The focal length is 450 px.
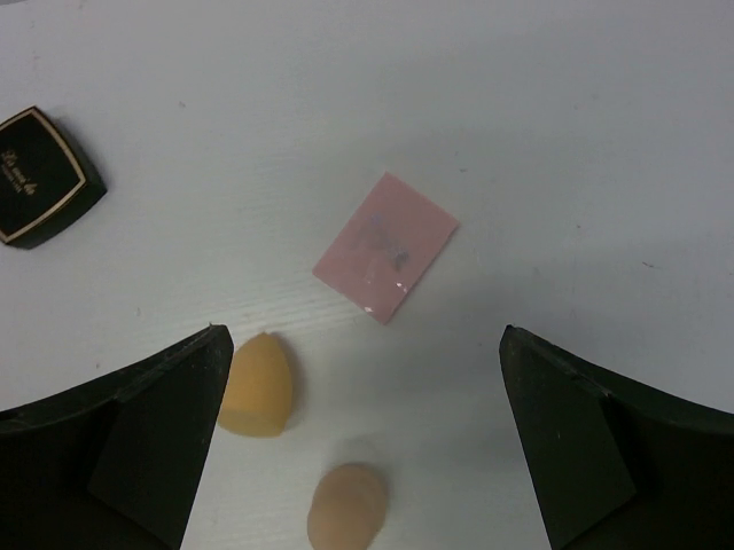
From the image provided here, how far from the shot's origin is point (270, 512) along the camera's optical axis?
9.84 inches

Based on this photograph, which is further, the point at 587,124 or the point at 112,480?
the point at 587,124

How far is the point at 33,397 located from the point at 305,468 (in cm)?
16.5

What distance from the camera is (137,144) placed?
27.7 cm

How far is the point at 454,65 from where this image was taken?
275mm

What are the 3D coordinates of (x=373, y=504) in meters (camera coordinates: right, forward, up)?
(0.005, 0.220, -0.113)

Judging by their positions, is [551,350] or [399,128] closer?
[551,350]

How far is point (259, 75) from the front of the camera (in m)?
0.279

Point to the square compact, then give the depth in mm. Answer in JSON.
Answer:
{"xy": [44, 178], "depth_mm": 257}

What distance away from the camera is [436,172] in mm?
268

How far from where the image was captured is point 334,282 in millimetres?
256

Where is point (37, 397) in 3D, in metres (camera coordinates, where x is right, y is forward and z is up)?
(-0.191, 0.262, -0.073)

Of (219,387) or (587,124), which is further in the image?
(587,124)

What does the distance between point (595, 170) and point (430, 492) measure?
209mm

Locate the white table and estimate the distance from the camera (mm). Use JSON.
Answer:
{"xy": [575, 139], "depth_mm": 268}

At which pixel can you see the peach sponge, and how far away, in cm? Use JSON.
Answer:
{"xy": [255, 384], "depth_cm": 22.5}

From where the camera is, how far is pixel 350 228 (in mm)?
258

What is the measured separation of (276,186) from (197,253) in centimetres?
6.2

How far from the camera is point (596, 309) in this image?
0.840 feet
